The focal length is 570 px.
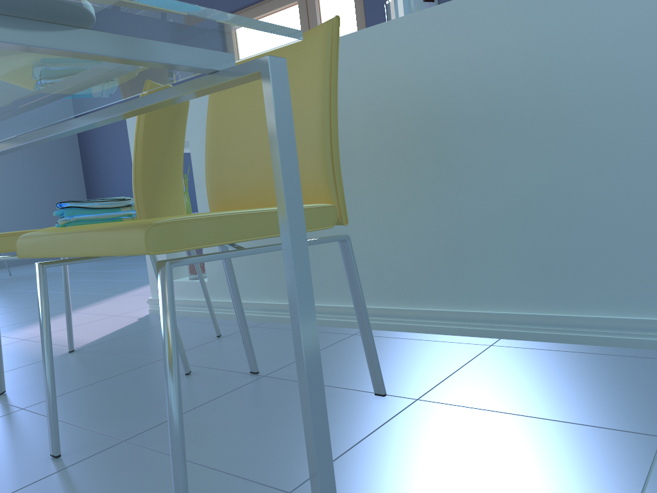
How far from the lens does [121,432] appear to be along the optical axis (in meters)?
1.04

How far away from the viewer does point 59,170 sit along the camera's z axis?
246 inches

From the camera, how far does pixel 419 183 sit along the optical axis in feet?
4.73

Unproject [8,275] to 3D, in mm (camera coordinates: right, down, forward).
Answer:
(-2700, 246, 4794)

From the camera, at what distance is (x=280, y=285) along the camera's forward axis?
1.79 meters

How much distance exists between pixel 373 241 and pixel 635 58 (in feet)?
2.42

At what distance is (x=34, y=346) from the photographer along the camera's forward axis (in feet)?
6.08

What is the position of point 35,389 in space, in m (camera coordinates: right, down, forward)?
(-0.70, 0.34, 1.37)

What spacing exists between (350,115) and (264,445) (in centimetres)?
93

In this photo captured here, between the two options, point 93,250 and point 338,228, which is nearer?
point 93,250

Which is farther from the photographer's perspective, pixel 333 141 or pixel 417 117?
pixel 417 117

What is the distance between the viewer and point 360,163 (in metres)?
1.54

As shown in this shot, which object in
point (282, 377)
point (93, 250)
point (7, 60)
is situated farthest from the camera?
point (282, 377)

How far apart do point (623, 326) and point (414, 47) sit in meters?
0.80

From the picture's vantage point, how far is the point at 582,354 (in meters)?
1.18

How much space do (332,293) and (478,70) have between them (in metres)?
0.73

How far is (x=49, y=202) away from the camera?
6148 mm

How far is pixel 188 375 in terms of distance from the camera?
4.40 ft

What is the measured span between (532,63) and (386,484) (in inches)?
36.8

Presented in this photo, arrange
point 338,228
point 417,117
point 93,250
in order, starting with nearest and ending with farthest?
point 93,250 → point 417,117 → point 338,228

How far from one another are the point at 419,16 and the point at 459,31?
0.38ft

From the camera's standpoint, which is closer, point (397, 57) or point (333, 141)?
point (333, 141)

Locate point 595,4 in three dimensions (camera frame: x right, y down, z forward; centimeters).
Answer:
(54, -49, 114)
